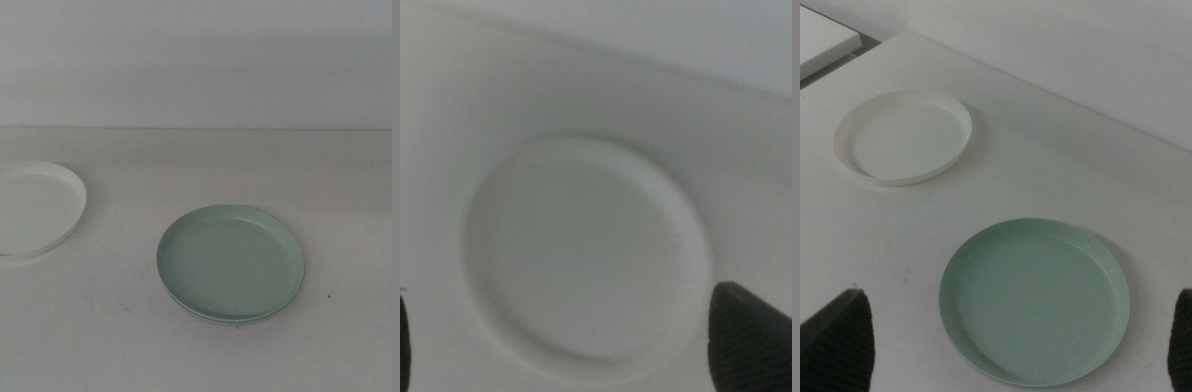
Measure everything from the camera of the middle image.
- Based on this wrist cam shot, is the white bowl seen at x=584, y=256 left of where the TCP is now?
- No.
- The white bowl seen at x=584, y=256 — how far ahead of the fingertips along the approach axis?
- ~24.9 cm.
